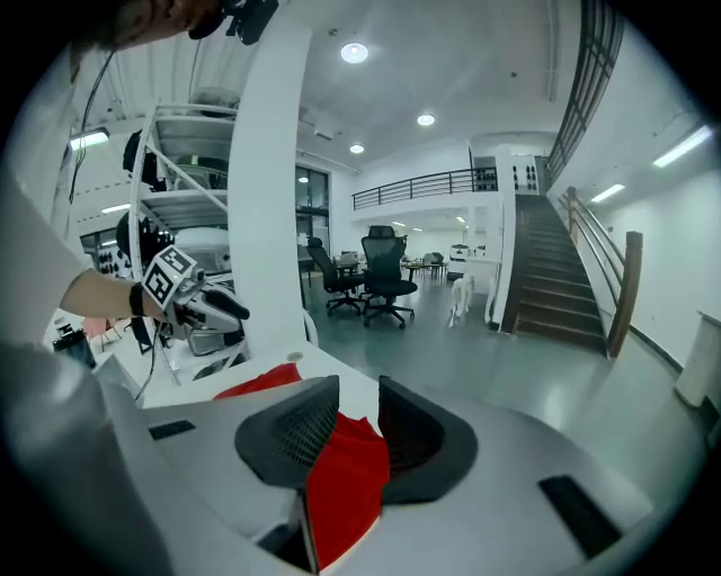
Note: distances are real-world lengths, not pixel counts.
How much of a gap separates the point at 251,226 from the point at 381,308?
164.9 cm

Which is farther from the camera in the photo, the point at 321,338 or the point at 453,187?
the point at 453,187

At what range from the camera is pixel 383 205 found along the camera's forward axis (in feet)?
19.900

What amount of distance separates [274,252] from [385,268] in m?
1.576

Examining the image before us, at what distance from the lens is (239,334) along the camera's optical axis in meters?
0.868

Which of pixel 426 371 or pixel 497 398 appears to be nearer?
pixel 497 398

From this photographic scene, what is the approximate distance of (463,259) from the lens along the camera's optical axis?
4307 millimetres

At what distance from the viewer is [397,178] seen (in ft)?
18.141

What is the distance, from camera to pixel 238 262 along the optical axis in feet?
2.079

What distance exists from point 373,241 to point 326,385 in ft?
6.967

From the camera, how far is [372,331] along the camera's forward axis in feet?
5.984

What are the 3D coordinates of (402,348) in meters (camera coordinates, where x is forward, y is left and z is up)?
(1.490, -0.400, -0.491)

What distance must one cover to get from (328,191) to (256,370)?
7156 mm

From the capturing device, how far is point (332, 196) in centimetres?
604.8

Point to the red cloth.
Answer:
(343, 484)

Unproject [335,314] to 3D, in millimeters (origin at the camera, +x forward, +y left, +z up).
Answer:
(2302, 324, -274)

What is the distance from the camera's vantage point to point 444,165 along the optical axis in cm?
450.8

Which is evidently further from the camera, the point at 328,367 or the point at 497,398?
the point at 497,398
